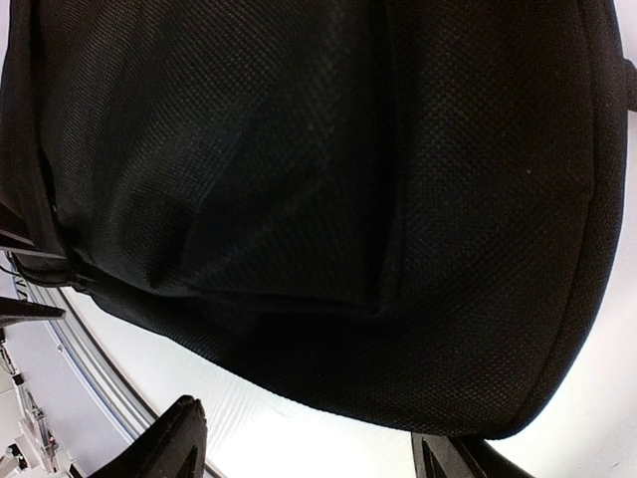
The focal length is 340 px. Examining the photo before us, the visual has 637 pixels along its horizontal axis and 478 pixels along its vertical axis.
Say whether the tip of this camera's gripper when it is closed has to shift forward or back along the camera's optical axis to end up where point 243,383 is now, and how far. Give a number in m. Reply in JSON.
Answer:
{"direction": "forward", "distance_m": 0.148}

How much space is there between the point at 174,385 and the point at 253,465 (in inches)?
4.06

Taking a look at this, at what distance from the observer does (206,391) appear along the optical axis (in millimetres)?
264

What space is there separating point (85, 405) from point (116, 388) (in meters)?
0.153

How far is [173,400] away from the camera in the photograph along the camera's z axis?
291 mm

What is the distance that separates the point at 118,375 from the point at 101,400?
0.071m

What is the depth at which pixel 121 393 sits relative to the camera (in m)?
0.321

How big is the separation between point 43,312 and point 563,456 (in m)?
0.314

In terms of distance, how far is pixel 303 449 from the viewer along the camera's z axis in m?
0.228

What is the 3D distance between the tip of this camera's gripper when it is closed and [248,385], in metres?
0.164

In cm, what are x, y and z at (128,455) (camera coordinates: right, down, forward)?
(-4.1, 4.9, 5.9)

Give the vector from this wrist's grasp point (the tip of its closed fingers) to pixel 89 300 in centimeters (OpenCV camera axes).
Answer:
(-25.9, 1.9, 24.2)

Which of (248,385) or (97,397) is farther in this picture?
(97,397)

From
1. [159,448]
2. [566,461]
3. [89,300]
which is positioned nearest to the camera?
[159,448]

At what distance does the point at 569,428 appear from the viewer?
5.51 inches

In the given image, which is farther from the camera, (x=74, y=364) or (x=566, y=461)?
(x=74, y=364)

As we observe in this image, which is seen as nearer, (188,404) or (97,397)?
(188,404)

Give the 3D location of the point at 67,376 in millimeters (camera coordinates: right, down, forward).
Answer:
(-374, 210, 405)

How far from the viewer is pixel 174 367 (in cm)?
27.8

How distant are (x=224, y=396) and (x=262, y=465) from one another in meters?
0.074

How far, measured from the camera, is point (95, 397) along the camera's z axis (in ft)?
1.171

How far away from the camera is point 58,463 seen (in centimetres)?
66.1

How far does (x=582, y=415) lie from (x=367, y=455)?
143 millimetres

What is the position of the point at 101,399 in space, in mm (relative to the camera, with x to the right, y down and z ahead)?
(-268, 203, 348)

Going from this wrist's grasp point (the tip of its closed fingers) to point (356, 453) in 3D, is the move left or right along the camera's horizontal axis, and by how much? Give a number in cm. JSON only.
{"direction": "right", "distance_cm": 3.0}

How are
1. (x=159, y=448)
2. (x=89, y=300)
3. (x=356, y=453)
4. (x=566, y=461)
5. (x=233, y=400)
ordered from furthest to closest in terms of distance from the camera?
(x=89, y=300)
(x=233, y=400)
(x=356, y=453)
(x=566, y=461)
(x=159, y=448)

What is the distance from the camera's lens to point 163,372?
288mm
